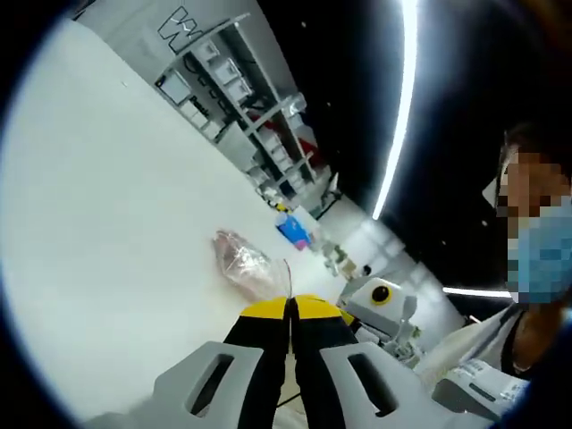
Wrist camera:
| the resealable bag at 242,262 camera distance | 16.2 centimetres |
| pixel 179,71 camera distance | 169.1 centimetres |
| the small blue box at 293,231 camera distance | 64.8 centimetres |
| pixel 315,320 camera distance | 7.6 centimetres |
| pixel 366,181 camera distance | 435.0 centimetres |
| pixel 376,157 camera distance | 332.9 centimetres |
